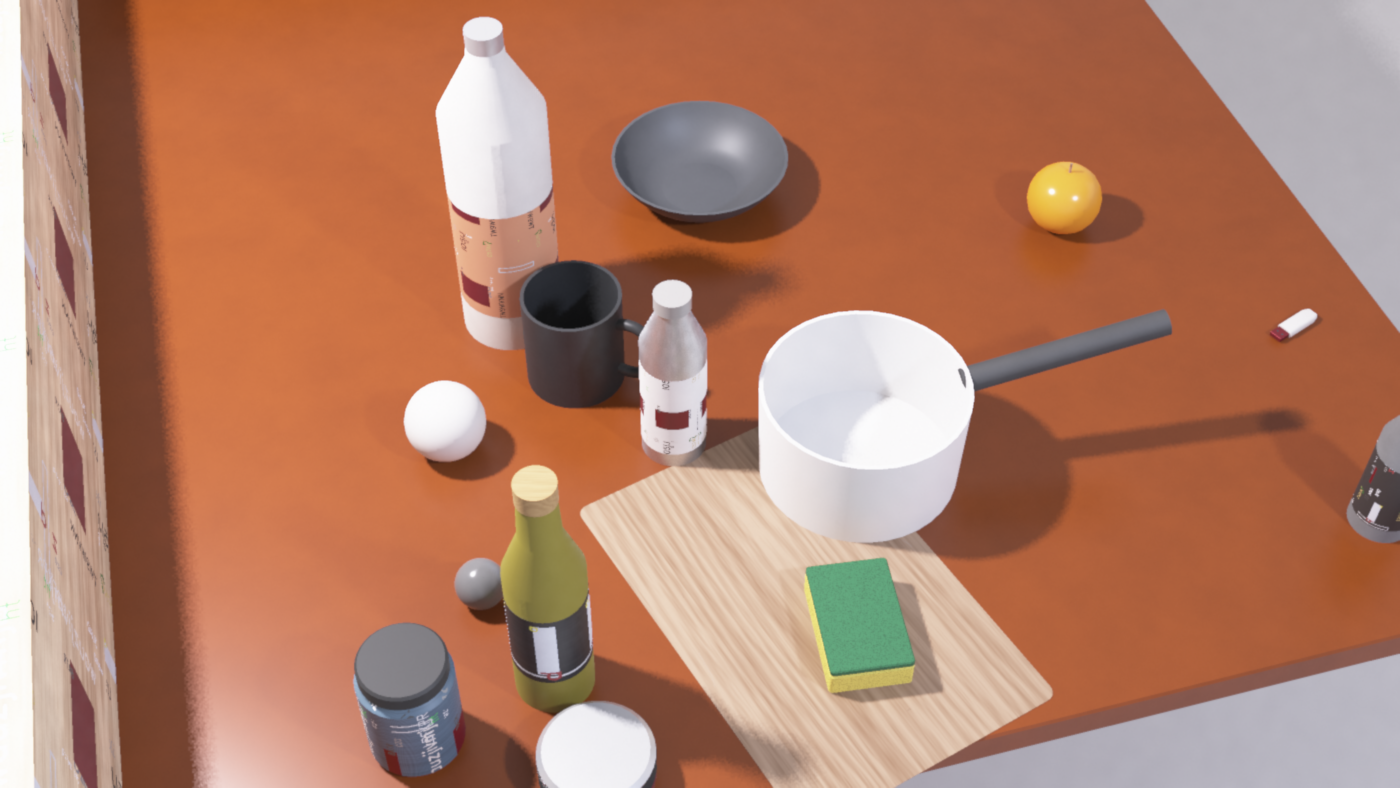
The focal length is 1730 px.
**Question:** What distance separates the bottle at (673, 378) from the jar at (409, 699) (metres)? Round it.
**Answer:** 0.3 meters

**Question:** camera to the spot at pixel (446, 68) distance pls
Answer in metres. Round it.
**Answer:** 1.8 meters

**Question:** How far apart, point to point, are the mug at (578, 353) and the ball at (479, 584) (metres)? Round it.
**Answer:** 0.2 meters

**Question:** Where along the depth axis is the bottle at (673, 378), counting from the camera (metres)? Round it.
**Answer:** 1.4 meters

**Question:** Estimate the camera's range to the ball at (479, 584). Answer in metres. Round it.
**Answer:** 1.3 meters

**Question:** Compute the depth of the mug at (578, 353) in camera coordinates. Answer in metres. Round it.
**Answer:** 1.4 meters

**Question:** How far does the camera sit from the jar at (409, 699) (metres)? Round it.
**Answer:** 1.2 meters

